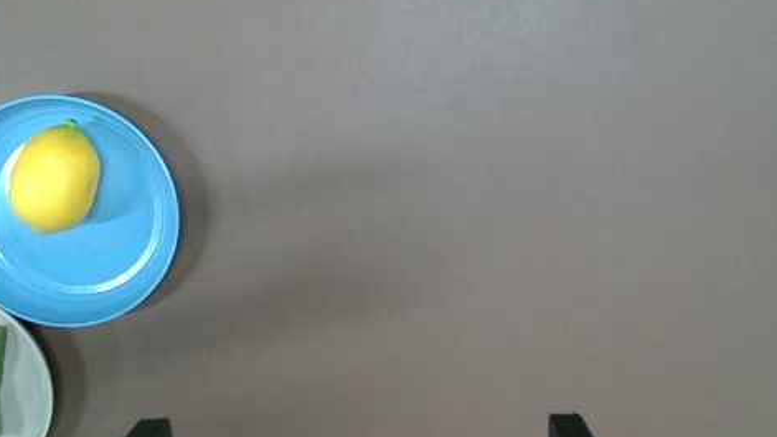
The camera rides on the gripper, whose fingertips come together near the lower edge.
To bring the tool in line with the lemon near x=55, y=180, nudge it left.
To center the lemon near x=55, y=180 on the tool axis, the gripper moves 25.5 centimetres left and 3.1 centimetres up.
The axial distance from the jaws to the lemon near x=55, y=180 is 33.3 centimetres.
